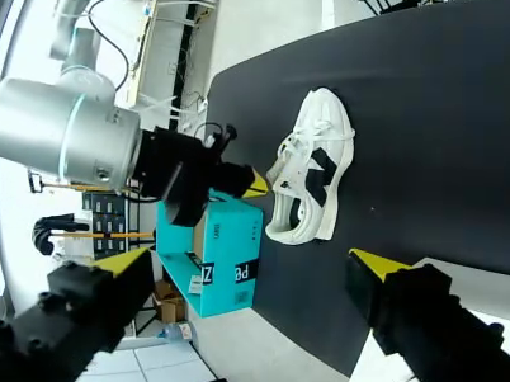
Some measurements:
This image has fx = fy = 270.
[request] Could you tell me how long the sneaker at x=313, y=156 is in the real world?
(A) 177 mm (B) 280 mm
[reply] B
